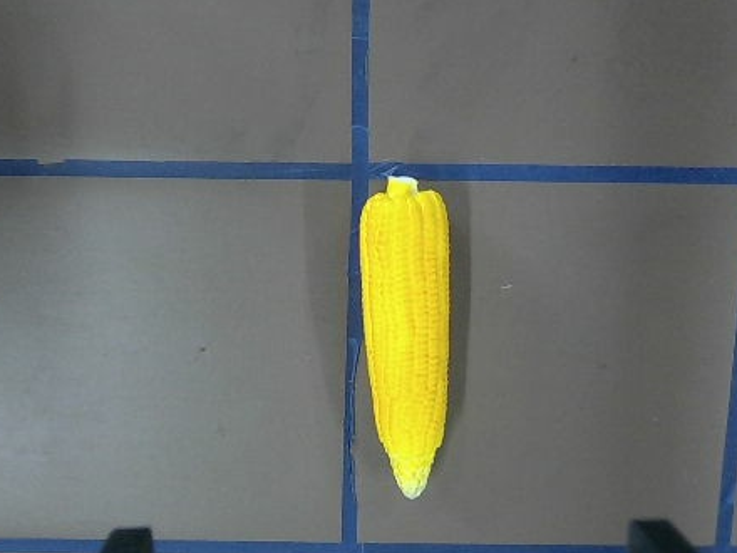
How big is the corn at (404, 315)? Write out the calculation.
True span: about 18.5 cm
Edges: (404, 178), (404, 493)
Span in pixels = 493 - 178 = 315 px
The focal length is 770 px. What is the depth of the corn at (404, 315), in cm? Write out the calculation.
Depth = focal length * true span / span in pixels = 770 * 18.5 / 315 = 45.2 cm
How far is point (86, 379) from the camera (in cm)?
47.6
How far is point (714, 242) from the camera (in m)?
0.466
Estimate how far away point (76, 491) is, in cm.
48.6
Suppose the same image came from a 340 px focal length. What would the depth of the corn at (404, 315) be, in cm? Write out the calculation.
Depth = focal length * true span / span in pixels = 340 * 18.5 / 315 = 20.0 cm
